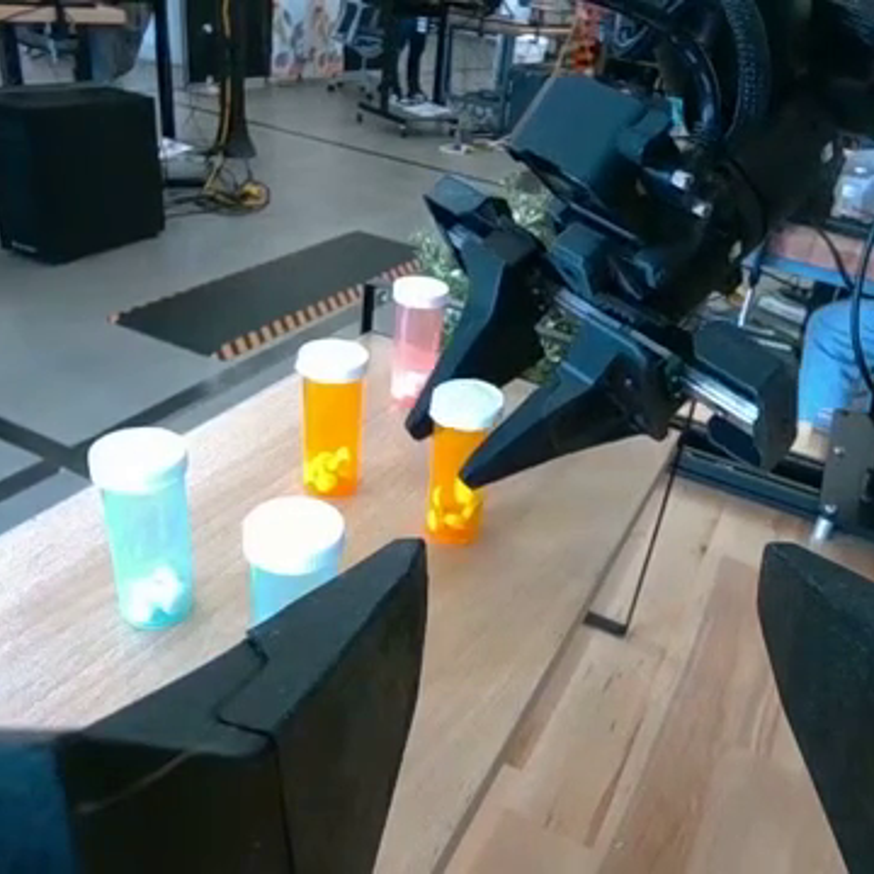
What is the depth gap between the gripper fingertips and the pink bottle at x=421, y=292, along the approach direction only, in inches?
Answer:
11.4
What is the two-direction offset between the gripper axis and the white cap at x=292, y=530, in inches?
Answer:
left by 3.0 and down by 1.6
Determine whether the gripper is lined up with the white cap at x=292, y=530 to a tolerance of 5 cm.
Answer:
No
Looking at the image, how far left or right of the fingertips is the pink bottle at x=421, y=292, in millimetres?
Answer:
left by 68
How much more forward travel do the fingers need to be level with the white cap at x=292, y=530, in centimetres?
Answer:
9.6
